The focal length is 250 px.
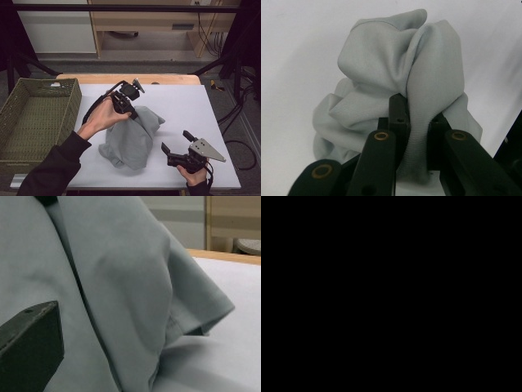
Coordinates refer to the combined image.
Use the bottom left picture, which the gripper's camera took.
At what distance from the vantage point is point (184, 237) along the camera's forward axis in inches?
64.08

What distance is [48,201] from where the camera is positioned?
0.173 meters

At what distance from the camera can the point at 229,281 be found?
387 millimetres

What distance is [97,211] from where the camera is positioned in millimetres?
164

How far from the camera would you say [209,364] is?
0.242m

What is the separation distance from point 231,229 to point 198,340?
1374 millimetres

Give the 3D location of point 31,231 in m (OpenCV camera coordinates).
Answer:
(-0.067, -0.043, 0.175)

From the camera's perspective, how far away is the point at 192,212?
4.997 ft

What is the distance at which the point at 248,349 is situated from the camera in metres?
0.251

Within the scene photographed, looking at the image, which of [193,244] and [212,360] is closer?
[212,360]

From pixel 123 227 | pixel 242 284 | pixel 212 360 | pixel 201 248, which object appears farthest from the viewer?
pixel 201 248

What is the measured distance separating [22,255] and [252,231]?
1.483 metres

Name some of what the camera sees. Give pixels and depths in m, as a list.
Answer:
- grey cloth (89, 287): 0.171 m

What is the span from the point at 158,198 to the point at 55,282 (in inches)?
62.35

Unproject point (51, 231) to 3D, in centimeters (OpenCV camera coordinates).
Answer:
(-5.3, -4.3, 17.3)

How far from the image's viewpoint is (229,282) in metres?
0.384

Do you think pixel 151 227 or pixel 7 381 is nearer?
pixel 7 381
